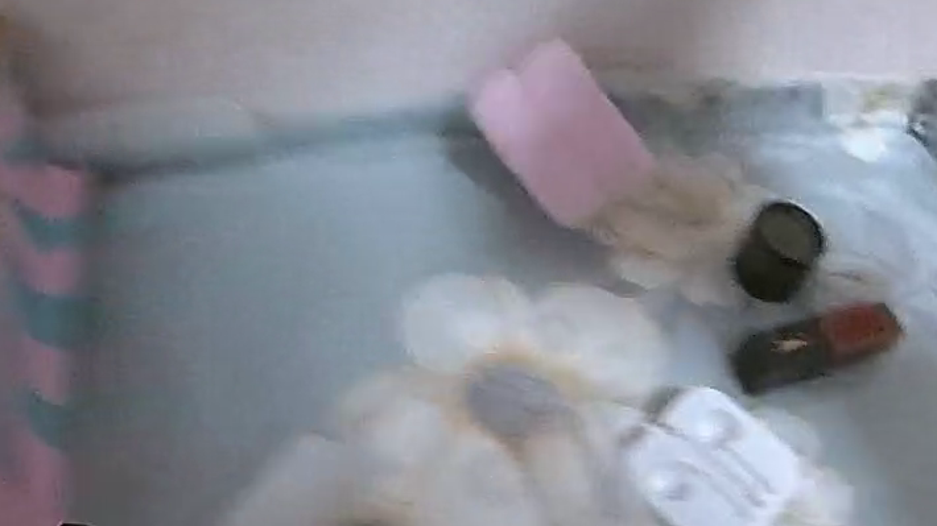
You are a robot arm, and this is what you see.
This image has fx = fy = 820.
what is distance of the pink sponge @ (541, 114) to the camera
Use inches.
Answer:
13.1 in
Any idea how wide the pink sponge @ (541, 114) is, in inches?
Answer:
2.8 in
